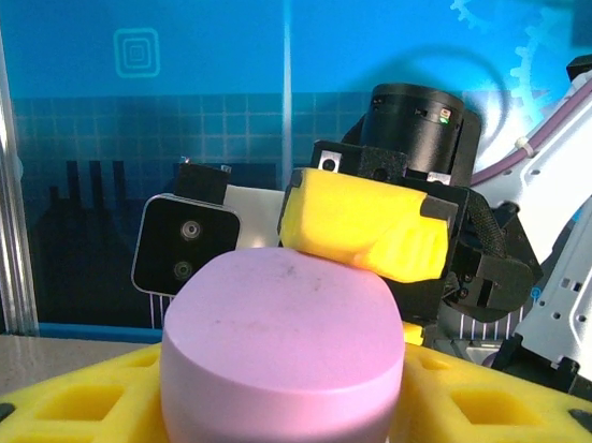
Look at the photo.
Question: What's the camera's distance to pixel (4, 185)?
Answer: 70.4 centimetres

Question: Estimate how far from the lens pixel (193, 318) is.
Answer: 6.6 centimetres

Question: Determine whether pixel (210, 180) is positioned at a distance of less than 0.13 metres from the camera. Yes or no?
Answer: no

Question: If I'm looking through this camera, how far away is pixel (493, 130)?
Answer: 63.5 centimetres

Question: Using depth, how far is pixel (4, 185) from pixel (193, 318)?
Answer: 80.9 centimetres

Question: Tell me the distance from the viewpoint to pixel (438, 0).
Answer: 60.4 centimetres

